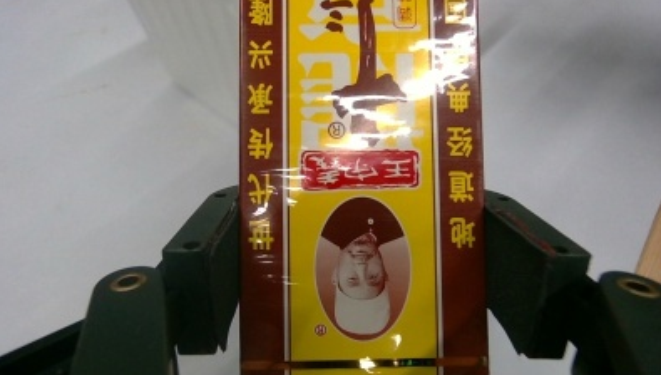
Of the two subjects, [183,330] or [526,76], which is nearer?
[183,330]

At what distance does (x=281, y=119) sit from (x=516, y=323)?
0.206 ft

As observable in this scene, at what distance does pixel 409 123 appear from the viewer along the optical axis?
0.258 feet

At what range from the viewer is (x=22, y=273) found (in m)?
0.168

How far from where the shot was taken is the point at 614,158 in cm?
21.4

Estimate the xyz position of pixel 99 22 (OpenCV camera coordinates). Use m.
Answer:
(-0.187, -0.133, 0.286)

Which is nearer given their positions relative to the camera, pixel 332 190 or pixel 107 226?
pixel 332 190

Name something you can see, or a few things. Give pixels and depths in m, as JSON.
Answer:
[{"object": "yellow-and-maroon box", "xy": [362, 183], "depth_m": 0.078}]

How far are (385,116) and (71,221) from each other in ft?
0.607

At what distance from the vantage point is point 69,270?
0.556 ft

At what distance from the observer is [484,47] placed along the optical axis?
0.893 ft

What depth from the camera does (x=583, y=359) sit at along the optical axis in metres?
0.062

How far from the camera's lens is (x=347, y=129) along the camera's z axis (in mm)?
78

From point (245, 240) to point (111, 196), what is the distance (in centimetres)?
15.3

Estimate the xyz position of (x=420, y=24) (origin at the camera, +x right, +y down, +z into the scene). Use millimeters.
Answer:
(20, -36, 80)

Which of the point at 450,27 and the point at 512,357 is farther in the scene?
the point at 512,357

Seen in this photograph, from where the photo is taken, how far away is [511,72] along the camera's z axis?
256 mm

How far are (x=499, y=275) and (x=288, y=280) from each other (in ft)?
0.145
